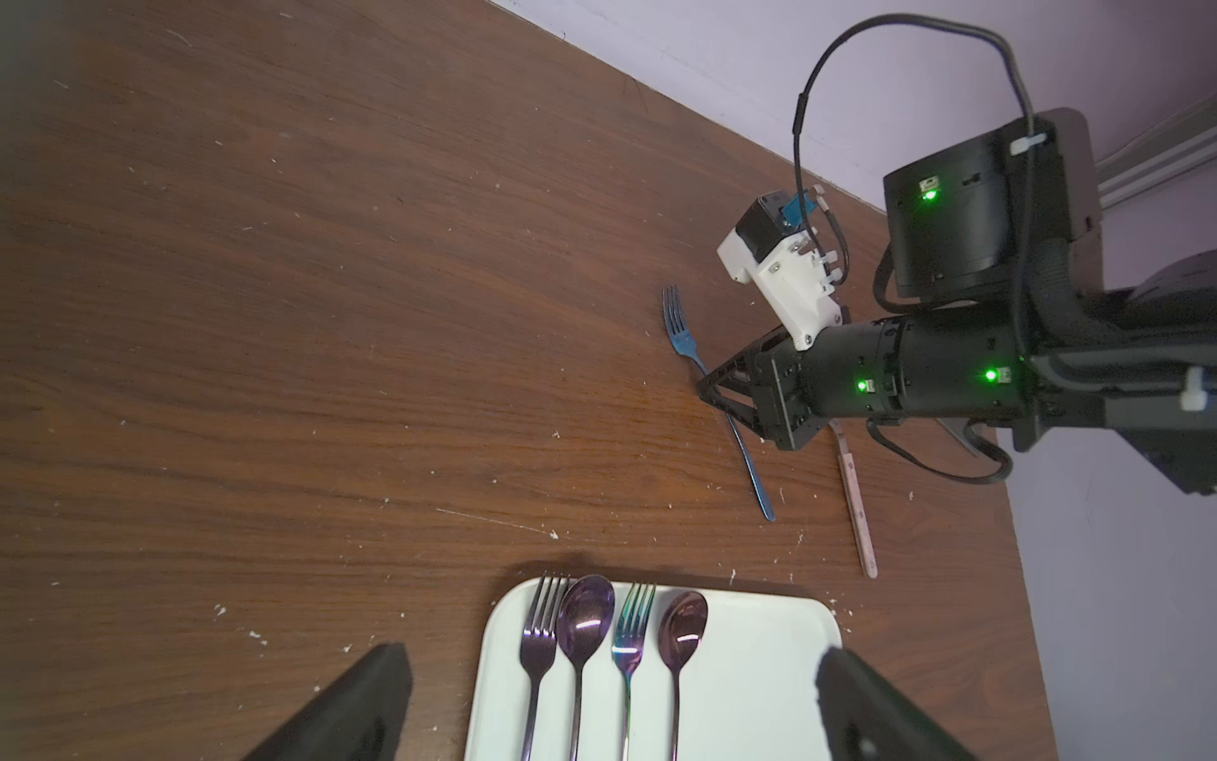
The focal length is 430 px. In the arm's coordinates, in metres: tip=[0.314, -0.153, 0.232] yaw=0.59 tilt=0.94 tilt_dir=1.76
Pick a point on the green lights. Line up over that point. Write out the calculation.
Green lights: pixel (928, 195)
Going straight down, the gripper lands at: (449, 604)
Error right in the image ≈ 0.166 m
Error up in the image ≈ 0.178 m
Image right, in the arm's axes = (cos(yaw), sin(yaw)) = (cos(0.59), sin(0.59)) = (0.831, 0.556)
Image up, in the arm's axes = (-sin(yaw), cos(yaw)) = (-0.556, 0.831)
Move = error right · image right + error up · image up = 0.166 · (0.831, 0.556) + 0.178 · (-0.556, 0.831) = (0.039, 0.240) m
Target = tip + move = (0.314, -0.153) + (0.039, 0.240) = (0.353, 0.087) m
Length of the move = √(0.039² + 0.240²) = 0.243 m
Lined up before the move (within 0.02 m)? 0.243 ≥ 0.02, so no
